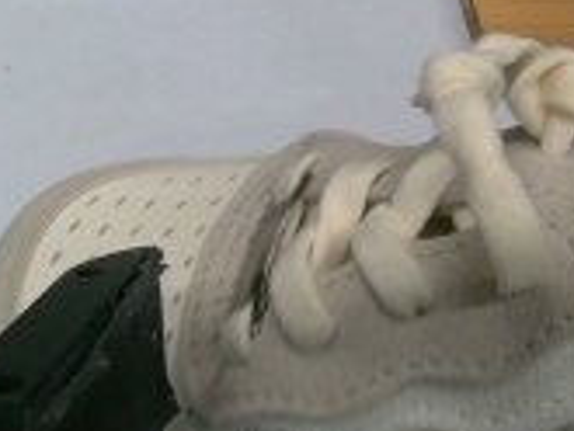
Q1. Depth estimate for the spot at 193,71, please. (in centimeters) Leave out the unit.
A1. 21.3

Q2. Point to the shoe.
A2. 492,366

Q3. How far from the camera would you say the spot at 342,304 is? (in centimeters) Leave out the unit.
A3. 10.2

